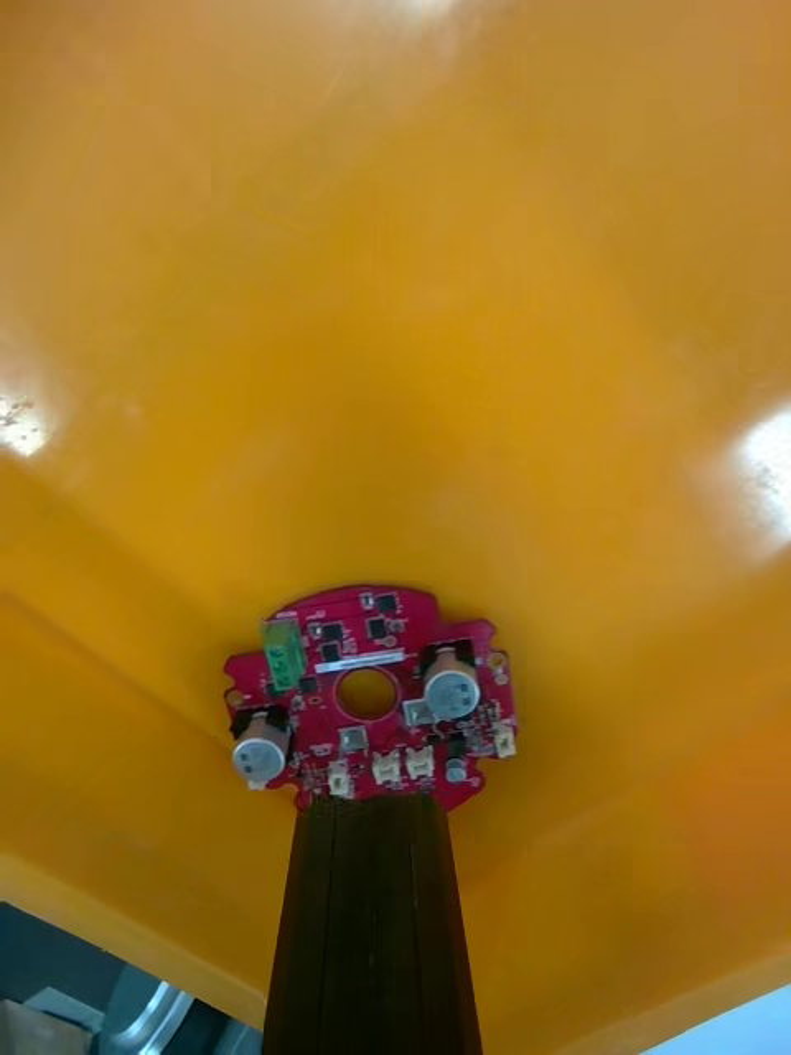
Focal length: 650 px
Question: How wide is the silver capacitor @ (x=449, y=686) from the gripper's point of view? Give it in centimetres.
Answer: 1.5

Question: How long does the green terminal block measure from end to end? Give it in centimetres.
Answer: 2.0

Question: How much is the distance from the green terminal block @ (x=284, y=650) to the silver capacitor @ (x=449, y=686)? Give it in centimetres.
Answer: 4.8

